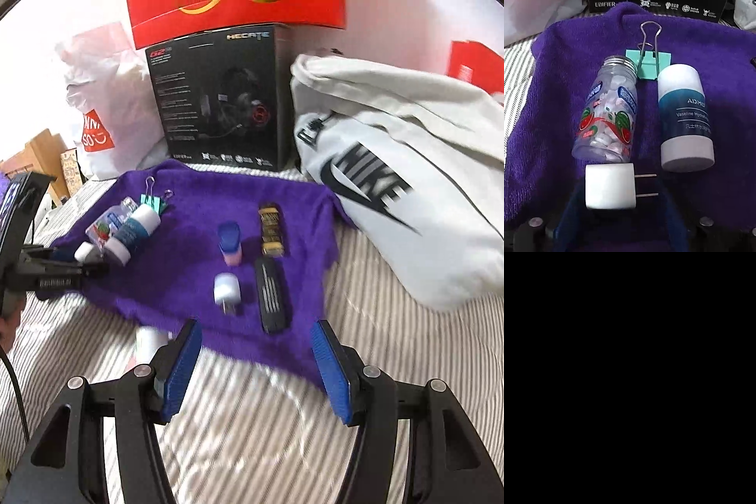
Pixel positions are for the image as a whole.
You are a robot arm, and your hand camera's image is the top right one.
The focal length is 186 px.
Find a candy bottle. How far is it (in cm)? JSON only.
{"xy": [607, 113], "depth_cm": 10.7}
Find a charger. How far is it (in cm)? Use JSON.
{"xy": [609, 190], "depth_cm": 10.0}
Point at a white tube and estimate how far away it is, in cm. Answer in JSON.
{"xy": [684, 116], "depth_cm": 11.0}
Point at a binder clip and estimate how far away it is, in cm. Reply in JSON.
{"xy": [648, 62], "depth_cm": 15.6}
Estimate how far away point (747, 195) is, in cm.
12.2
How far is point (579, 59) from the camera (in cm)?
16.6
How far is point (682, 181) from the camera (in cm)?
12.7
